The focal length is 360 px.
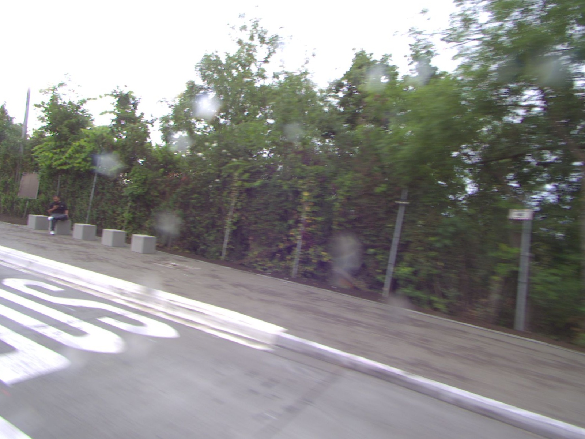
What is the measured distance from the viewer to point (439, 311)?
8014 millimetres

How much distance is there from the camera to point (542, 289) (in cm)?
660

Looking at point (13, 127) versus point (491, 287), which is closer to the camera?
point (491, 287)

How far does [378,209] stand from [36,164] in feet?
51.0

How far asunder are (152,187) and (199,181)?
2391 millimetres

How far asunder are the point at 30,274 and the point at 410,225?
26.6 ft

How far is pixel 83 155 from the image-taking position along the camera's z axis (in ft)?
48.5

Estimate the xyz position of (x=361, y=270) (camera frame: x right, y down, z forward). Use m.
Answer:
(1.65, 1.19, 8.75)

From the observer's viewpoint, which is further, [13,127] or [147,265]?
[13,127]

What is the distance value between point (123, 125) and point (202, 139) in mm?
3276

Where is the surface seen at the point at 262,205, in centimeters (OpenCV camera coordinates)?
(-86, -37, 1033)

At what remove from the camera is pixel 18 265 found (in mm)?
7582

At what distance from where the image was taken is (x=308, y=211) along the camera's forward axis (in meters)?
9.53

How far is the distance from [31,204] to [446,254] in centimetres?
1834

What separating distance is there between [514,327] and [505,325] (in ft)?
1.40

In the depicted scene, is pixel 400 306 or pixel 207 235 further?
pixel 207 235

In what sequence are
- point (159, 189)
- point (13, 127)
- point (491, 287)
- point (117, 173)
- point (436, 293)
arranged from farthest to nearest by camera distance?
point (13, 127) → point (117, 173) → point (159, 189) → point (436, 293) → point (491, 287)

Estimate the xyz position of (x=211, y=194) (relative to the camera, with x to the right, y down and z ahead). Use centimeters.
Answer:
(-265, -77, 1174)

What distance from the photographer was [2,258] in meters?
7.91

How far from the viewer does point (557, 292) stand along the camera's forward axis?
6682mm

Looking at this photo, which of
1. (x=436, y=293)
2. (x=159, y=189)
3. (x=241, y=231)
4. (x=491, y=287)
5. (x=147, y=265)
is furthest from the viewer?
(x=159, y=189)

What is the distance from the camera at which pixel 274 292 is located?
7548 mm

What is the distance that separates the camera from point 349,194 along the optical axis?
9009 millimetres
